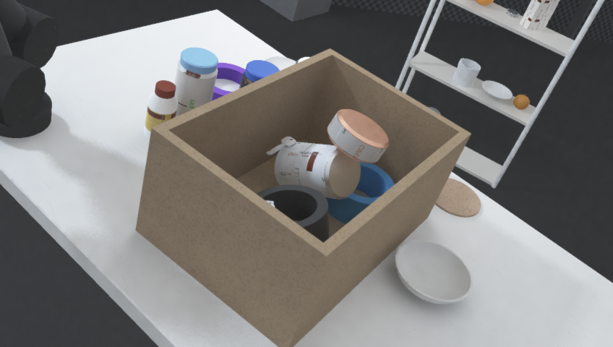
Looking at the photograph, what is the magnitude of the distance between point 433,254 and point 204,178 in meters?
0.392

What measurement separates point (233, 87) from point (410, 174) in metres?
0.477

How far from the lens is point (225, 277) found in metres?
0.816

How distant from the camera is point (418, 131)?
1011mm

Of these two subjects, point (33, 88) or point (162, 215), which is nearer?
point (33, 88)

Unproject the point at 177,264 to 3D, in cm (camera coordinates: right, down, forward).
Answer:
(-16.5, 11.7, 86.4)

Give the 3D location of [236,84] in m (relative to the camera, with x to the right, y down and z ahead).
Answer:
(-0.128, -0.161, 1.229)

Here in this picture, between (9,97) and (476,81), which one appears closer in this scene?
(9,97)

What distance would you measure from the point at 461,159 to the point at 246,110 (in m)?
2.004

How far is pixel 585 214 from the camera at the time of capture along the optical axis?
2.746 m

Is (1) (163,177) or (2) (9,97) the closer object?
(2) (9,97)

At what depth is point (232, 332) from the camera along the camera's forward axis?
80.5 cm

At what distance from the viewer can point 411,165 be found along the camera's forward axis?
3.420ft

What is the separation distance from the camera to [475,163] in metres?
2.794

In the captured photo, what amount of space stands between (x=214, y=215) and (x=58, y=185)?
0.267 meters

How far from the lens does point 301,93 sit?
1.039 m

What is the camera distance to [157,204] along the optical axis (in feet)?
2.753
